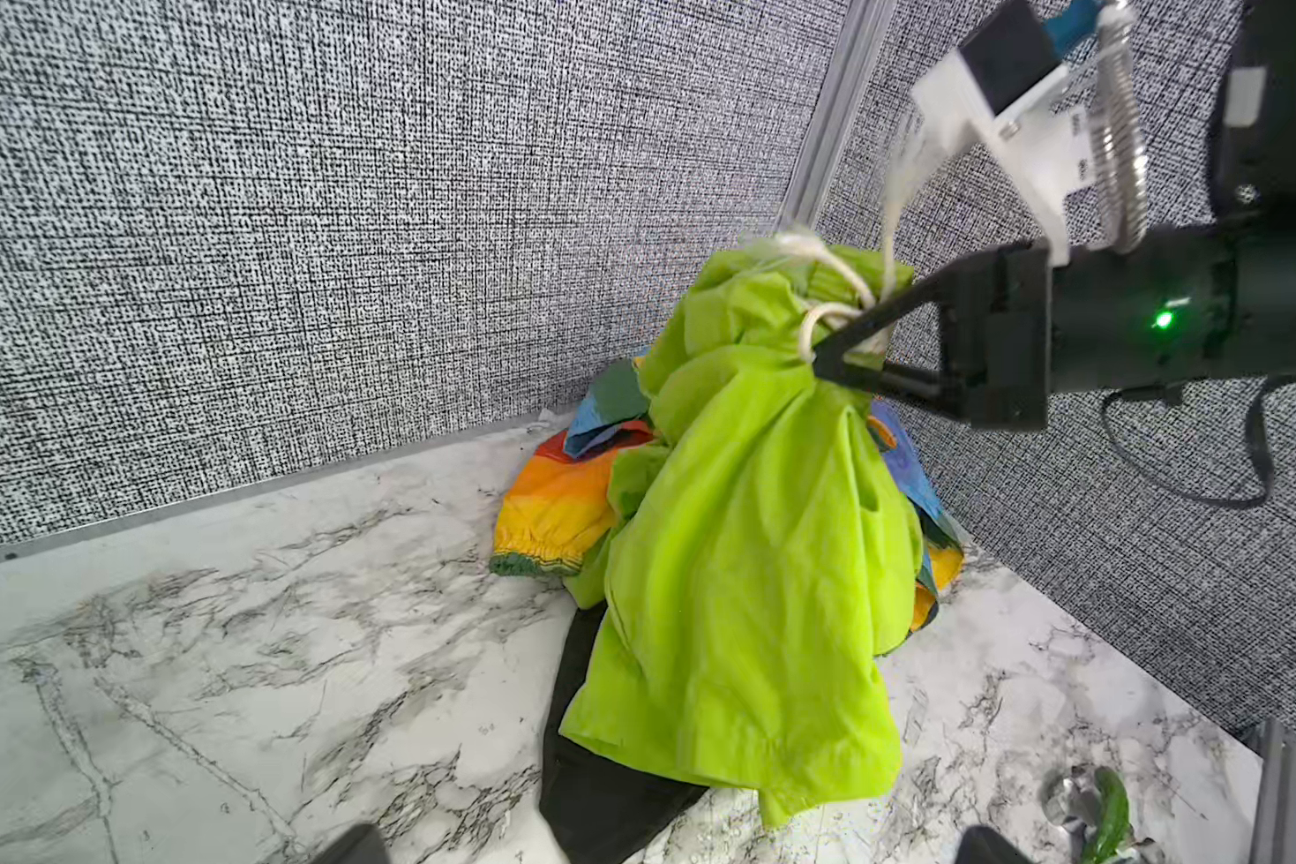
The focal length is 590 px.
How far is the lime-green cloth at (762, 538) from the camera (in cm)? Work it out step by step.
Physical span ≈ 15.8 cm
Edge pixels: (619, 524), (921, 555)
Span in the image = √((921 - 619)² + (555 - 524)²) = 304 px
Distance from the camera = focal length · physical span / span in the image = 590 · 15.8 / 304 = 30.7 cm
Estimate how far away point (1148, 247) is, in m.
0.221
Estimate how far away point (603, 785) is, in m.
0.374
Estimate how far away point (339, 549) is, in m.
0.455
